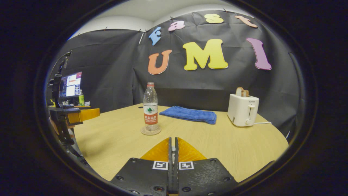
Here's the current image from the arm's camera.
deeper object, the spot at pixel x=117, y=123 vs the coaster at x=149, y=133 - The spot at pixel x=117, y=123
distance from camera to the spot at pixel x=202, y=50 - 55.8 cm
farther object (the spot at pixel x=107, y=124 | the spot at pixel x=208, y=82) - The spot at pixel x=208, y=82
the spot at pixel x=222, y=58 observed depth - 48.1 cm
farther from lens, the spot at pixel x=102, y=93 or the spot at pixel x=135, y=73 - The spot at pixel x=135, y=73
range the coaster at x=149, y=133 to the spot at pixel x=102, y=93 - 84.8 cm
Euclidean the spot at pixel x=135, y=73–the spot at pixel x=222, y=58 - 93.7 cm
